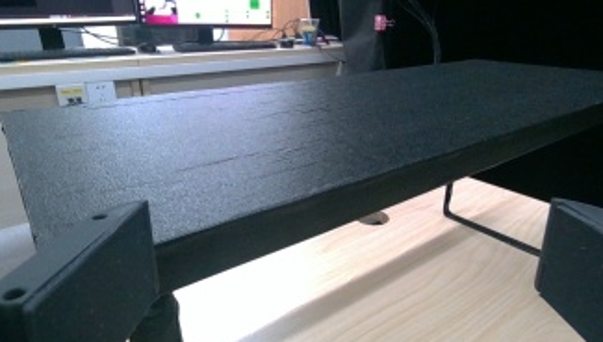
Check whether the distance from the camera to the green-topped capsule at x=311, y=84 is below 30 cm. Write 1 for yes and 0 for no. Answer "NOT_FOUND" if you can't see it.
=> NOT_FOUND
Give a pixel on the black shelf, and its distance along the optical axis in cm. Answer "NOT_FOUND" if you can't see it.
=> x=321, y=140, 16 cm
Is point x=225, y=331 or is point x=342, y=136 the farther one from the camera?
=> point x=225, y=331
From the camera's point of view, is point x=279, y=10 or point x=255, y=329 farther away?
=> point x=279, y=10
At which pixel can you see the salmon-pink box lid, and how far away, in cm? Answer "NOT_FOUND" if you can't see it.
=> NOT_FOUND
